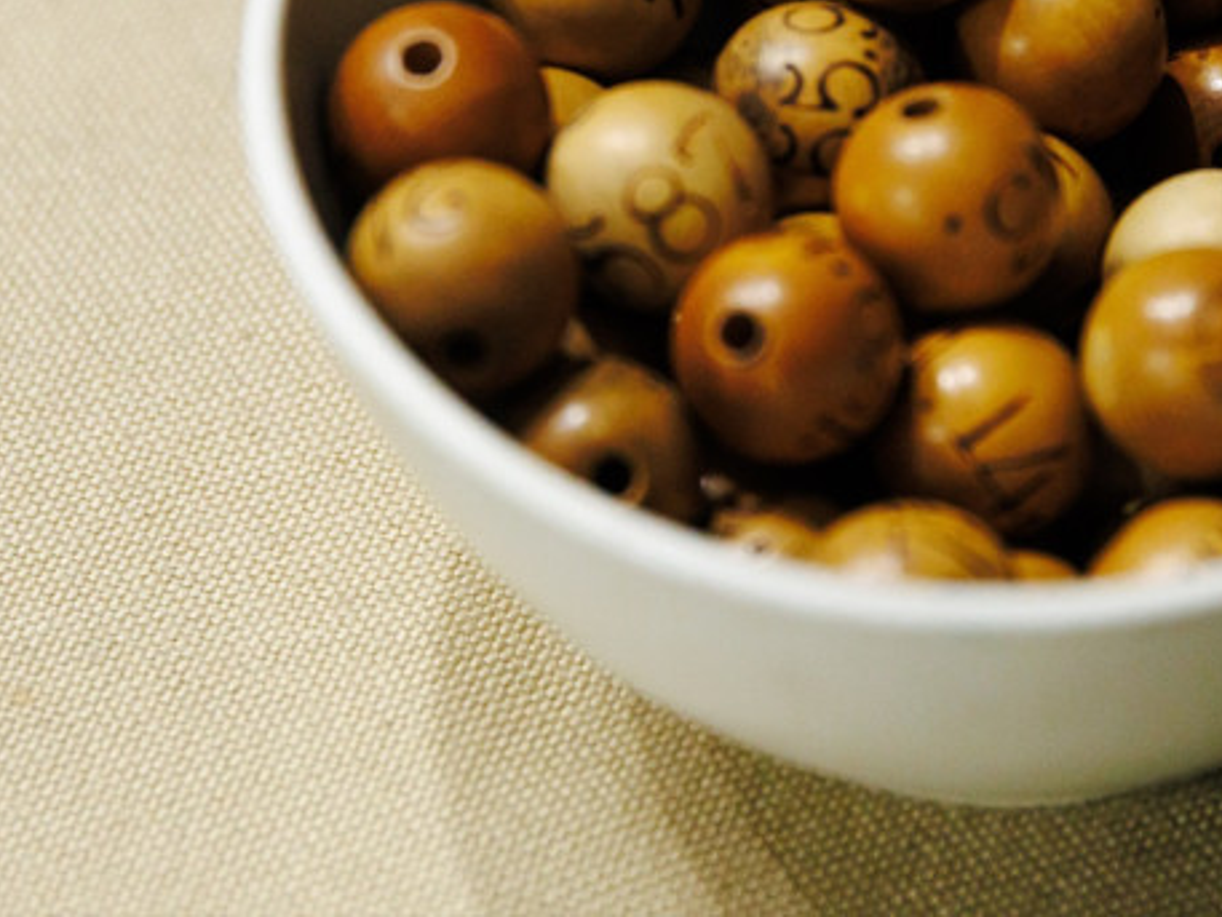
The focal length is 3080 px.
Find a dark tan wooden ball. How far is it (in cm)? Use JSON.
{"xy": [469, 271], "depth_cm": 26.7}
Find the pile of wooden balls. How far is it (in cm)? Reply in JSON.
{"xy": [1014, 110], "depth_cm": 28.6}
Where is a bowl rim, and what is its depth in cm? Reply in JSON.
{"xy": [1006, 605], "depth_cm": 23.9}
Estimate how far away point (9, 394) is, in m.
0.326
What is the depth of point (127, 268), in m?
0.338
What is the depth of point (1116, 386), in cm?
27.3
